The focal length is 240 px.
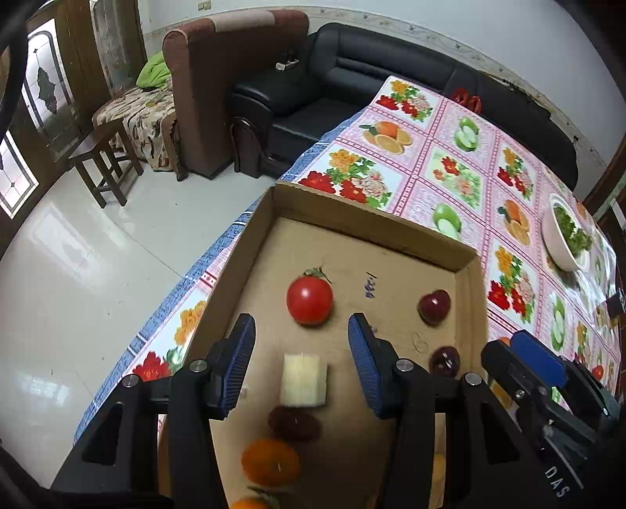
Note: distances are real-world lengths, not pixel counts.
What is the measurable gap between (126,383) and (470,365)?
22.4 cm

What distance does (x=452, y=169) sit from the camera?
11.59 inches

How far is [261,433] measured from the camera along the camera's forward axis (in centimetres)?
13.1

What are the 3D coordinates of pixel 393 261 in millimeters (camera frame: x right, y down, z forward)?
(84, 4, 209)

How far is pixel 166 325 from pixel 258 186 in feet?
4.114

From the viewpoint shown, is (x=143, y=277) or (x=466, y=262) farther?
(x=143, y=277)

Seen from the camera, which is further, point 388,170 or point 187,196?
point 187,196

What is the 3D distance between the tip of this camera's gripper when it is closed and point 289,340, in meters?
0.046

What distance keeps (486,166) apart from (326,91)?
1.174m

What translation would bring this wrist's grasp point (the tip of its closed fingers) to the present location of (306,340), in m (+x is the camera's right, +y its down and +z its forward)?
(0.004, 0.026, 0.038)

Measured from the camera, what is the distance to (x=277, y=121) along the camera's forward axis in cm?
99.8

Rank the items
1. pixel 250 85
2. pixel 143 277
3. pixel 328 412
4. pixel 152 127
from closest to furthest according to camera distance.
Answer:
pixel 328 412
pixel 250 85
pixel 143 277
pixel 152 127

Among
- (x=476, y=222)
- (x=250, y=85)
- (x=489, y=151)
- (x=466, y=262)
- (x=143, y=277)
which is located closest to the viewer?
(x=466, y=262)

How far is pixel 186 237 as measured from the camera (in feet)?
3.712

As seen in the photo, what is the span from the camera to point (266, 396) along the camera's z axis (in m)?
0.146

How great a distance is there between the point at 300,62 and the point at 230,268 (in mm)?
1512

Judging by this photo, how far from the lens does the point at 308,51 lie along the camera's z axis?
1.054m

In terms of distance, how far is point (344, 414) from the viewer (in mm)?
142

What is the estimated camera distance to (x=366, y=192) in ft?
0.837

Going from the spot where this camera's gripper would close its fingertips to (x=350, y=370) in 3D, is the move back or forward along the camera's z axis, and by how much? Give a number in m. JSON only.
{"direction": "forward", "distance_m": 0.028}

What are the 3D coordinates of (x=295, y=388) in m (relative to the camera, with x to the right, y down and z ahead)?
(-0.003, 0.076, 0.125)

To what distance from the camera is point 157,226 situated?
3.802ft

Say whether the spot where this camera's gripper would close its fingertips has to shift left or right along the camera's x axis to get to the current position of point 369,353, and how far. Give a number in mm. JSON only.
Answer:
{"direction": "right", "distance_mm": 27}

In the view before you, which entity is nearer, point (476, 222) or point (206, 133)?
point (476, 222)

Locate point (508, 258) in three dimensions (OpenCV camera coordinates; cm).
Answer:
(26.7, 0.2, 22.7)

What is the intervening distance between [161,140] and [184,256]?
0.740 meters

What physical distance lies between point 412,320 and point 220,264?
16.9 centimetres
